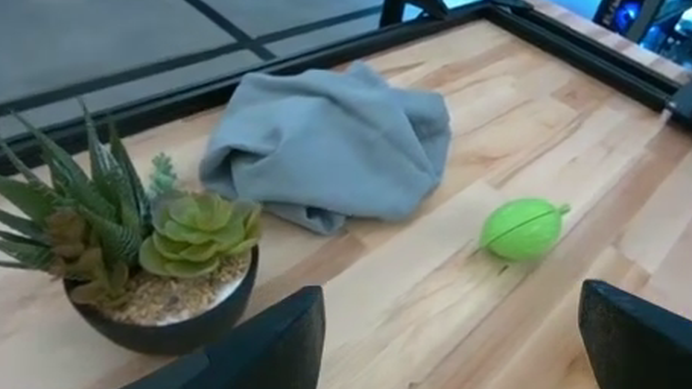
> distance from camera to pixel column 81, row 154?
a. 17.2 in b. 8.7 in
a. 17.2 in
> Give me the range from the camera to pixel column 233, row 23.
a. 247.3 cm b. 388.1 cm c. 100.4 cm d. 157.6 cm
a. 247.3 cm
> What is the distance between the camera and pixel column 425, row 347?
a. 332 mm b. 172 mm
a. 332 mm
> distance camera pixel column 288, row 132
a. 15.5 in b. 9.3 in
a. 15.5 in
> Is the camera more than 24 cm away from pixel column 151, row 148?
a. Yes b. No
a. Yes
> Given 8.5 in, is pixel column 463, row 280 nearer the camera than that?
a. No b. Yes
a. No
